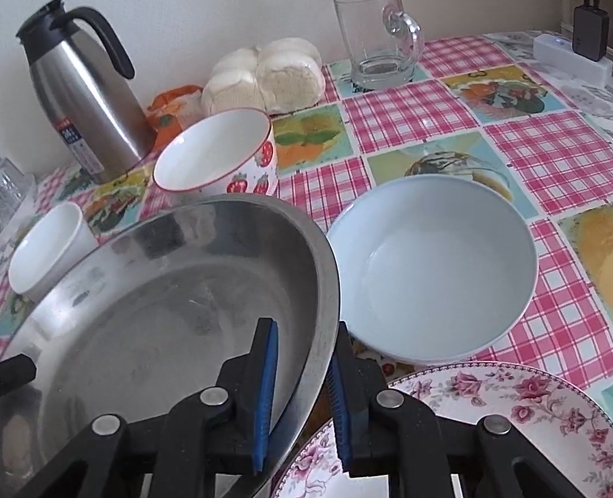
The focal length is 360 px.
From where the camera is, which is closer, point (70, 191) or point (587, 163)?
point (587, 163)

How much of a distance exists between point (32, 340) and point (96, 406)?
75 mm

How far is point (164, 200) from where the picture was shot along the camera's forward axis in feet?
1.189

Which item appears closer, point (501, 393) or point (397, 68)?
point (501, 393)

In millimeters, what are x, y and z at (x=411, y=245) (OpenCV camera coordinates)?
(63, -2, 208)

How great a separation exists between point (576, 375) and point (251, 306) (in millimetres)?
192

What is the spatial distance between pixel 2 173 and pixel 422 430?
758 millimetres

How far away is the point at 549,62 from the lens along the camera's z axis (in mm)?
338

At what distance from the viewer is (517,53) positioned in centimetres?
37.1

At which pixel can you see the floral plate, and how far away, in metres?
[521,413], 0.141 metres

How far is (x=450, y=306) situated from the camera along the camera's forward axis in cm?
17.9

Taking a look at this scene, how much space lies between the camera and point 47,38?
0.299 m

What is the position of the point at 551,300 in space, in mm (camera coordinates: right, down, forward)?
(154, 33, 182)

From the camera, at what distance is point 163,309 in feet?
0.696

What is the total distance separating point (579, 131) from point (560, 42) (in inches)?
7.33

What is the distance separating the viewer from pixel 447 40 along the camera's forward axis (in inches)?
17.30

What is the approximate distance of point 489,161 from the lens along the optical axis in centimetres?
26.7
